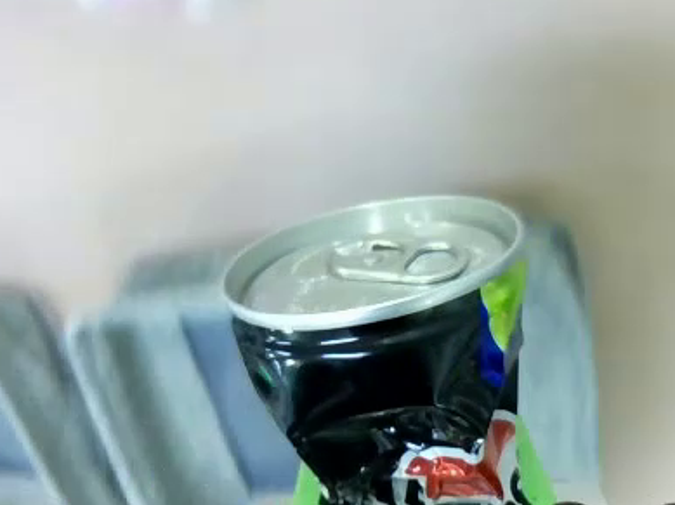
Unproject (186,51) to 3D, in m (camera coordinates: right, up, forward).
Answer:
(-0.084, 0.111, 0.332)

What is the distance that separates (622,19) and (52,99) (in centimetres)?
32.9

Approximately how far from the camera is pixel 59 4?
34.2 centimetres

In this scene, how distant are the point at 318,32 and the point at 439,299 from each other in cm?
23.7

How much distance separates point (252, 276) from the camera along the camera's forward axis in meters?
0.13

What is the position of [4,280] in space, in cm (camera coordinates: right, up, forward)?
(-25.5, -1.7, 44.0)

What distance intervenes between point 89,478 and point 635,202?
42.1 cm

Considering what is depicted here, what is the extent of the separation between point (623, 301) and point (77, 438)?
388 mm

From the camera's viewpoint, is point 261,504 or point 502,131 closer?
point 502,131

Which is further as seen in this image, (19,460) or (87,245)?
(19,460)

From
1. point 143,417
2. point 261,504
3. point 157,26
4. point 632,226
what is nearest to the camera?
point 632,226

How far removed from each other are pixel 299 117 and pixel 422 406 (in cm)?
24.3

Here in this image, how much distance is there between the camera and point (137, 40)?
1.107ft

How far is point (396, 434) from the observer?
0.11m

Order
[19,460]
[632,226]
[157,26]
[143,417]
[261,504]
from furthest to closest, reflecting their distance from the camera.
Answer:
[19,460]
[261,504]
[143,417]
[157,26]
[632,226]

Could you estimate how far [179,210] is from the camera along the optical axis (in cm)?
37.2

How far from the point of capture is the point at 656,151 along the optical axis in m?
0.28

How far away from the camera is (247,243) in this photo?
36.7cm

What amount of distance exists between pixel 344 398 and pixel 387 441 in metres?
0.01

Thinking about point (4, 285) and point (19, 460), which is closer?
point (4, 285)

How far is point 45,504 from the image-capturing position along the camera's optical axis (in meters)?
0.52

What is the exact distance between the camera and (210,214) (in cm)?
36.7

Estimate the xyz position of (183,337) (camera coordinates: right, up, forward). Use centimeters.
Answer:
(-9.9, -5.3, 39.6)
